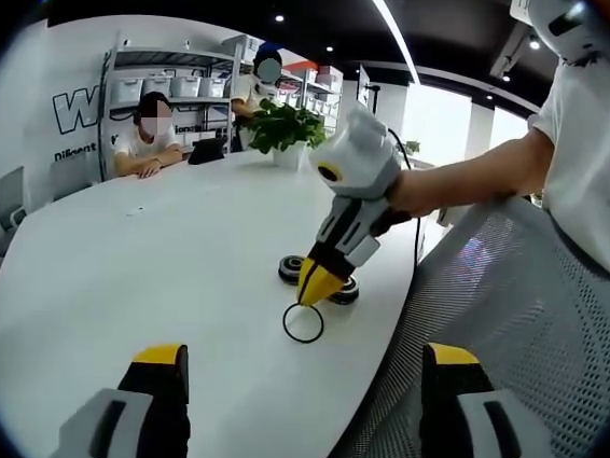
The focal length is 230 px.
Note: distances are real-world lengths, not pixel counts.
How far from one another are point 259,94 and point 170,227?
1.468m

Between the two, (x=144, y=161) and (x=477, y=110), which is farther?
(x=477, y=110)

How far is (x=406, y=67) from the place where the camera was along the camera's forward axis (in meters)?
3.824

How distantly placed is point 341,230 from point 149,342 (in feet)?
0.782

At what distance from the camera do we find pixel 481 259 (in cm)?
20.5

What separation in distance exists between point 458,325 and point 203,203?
55.0 cm

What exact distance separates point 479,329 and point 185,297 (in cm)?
30.6

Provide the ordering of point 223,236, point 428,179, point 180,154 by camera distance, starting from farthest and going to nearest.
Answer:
point 180,154 → point 223,236 → point 428,179

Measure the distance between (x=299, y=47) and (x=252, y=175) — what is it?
4.256m

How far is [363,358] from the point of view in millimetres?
188

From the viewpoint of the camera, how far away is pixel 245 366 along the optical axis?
6.67 inches

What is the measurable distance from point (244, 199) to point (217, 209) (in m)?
0.089

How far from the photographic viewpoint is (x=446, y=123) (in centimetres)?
435.6

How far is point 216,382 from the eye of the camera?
150 mm

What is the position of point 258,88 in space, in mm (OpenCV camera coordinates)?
(-355, -1048, 1442)

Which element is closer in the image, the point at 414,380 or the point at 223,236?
the point at 414,380

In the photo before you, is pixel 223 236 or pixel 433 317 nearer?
pixel 433 317

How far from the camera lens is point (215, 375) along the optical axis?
0.155m

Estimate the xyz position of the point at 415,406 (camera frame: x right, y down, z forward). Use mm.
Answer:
(90, 144, 127)

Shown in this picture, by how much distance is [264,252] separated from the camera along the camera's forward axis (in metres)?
0.344

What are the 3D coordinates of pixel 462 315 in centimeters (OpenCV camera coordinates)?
(15.6, 8.3, 17.3)

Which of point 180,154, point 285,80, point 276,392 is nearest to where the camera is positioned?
point 276,392

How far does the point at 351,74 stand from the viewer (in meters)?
4.974
